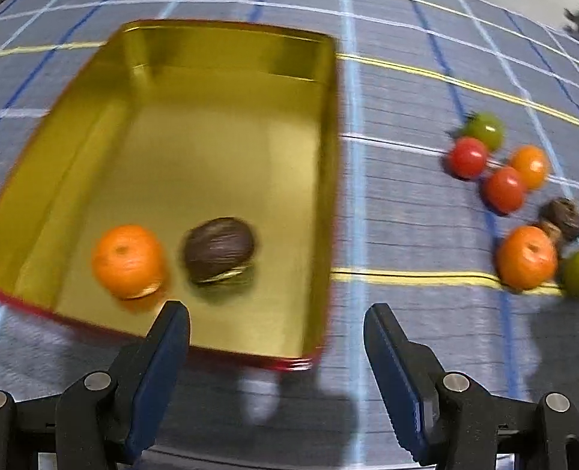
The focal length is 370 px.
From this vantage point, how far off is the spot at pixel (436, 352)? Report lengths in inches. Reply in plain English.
In this image, the depth of the spot at pixel (436, 352) is roughly 7.3in.
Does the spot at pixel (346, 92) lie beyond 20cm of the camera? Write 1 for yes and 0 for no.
1
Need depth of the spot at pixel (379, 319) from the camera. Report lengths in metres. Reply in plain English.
The spot at pixel (379, 319) sits 0.105m from the camera.
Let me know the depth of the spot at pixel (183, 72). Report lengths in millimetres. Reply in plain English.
The z-distance from the camera to the spot at pixel (183, 72) is 280mm.
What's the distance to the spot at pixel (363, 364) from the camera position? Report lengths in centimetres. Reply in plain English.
From the lens, the spot at pixel (363, 364) is about 18.0cm away.
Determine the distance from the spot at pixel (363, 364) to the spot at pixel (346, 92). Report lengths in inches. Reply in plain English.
Going straight from the spot at pixel (363, 364) to the spot at pixel (346, 92) covers 8.5in.
